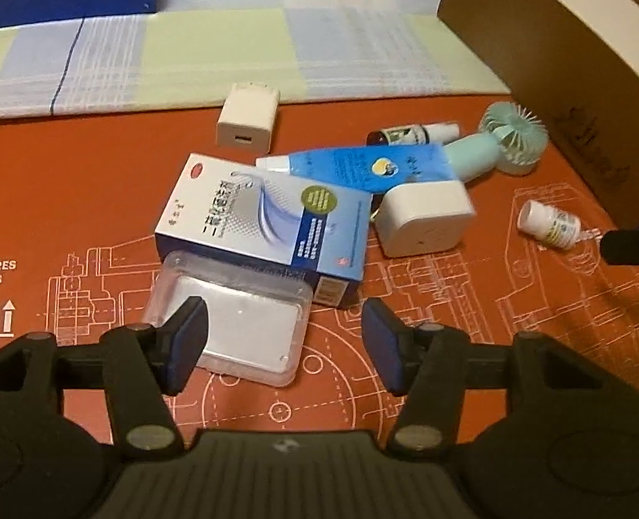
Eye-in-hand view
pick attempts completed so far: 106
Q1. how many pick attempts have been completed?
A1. 106 pick attempts have been completed so far.

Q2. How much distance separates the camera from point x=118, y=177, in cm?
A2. 30.2

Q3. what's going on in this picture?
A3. a black robot gripper is reaching over an orange mat scattered with small items like a box, a clear plastic container, a blue tube and a little bottle.

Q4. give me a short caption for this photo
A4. gripper above a cluttered orange mat

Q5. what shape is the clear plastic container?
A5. rectangular with rounded corners

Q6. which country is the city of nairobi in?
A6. nairobi is in kenya.

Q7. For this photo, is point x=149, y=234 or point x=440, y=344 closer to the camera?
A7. point x=440, y=344

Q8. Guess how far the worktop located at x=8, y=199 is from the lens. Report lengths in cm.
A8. 27.5

